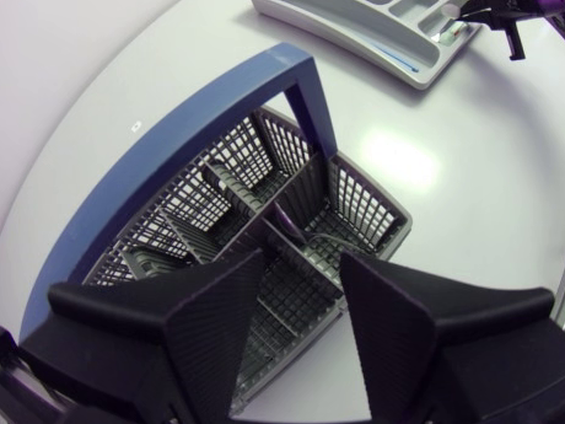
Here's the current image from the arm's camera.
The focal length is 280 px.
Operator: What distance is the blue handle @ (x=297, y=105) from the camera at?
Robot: It's about 11.6 centimeters away.
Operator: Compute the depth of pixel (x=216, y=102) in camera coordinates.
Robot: 8.0 centimeters, roughly.
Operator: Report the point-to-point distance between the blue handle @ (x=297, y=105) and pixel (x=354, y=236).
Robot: Somewhere around 17.4 centimeters.
